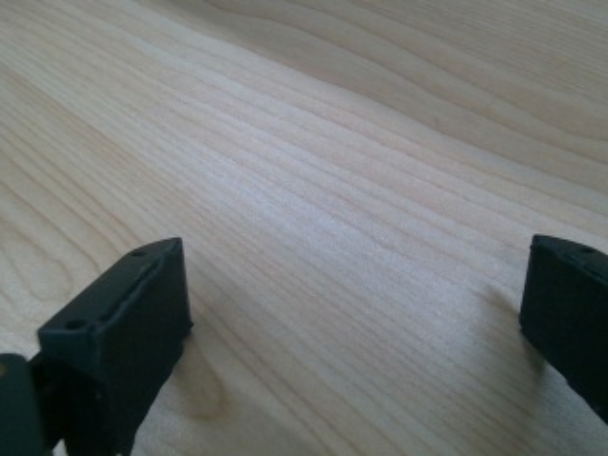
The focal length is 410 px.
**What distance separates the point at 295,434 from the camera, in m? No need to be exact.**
It's about 0.09 m away.

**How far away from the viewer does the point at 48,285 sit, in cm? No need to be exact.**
Close to 11 cm.

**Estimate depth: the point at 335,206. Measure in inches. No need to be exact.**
5 in from the camera.

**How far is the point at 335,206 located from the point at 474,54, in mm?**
They're about 83 mm apart.

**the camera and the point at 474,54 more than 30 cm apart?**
No.

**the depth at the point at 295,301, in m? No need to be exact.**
About 0.11 m from the camera.

